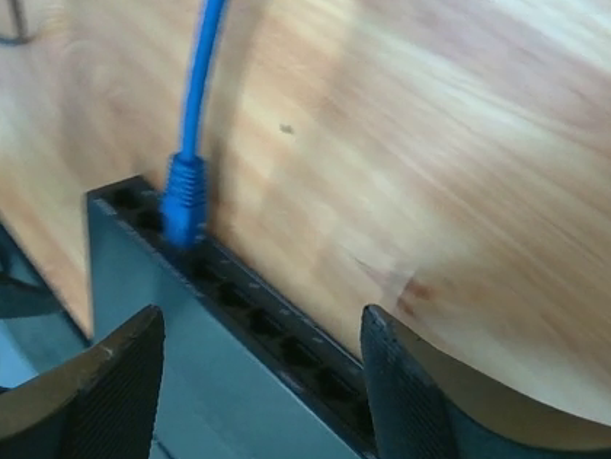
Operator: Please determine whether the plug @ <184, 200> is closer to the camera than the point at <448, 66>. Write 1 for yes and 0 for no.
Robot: 0
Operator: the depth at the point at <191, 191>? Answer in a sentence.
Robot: From the lens, the point at <191, 191> is about 17.5 centimeters away.
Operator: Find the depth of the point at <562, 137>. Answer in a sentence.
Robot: From the lens, the point at <562, 137> is about 10.8 centimeters away.
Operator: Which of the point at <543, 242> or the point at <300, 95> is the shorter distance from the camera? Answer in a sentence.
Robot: Depth-wise, of the point at <543, 242> and the point at <300, 95>, the nearer is the point at <543, 242>.
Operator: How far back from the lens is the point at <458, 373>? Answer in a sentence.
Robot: From the look of it, the point at <458, 373> is 9.9 centimeters from the camera.
